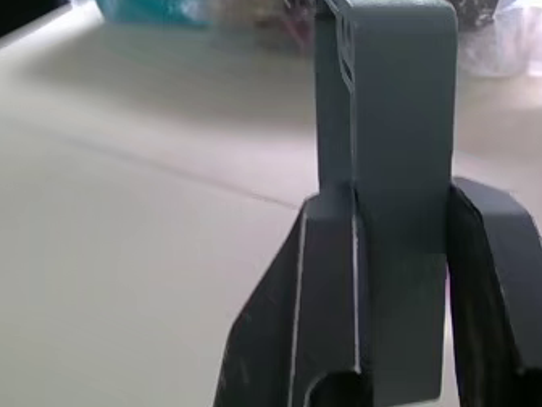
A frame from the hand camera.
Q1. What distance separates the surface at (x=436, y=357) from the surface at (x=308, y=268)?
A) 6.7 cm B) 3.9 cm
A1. B

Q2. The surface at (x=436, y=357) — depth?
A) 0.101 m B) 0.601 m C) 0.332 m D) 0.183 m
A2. A

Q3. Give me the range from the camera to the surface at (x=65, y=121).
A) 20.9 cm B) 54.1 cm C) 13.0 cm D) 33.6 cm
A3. B

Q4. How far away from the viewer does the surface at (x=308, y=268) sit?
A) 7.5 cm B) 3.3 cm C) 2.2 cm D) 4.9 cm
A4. A

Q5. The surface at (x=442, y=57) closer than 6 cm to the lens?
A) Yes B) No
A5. B

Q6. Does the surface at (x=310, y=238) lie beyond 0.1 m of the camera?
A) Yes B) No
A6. B

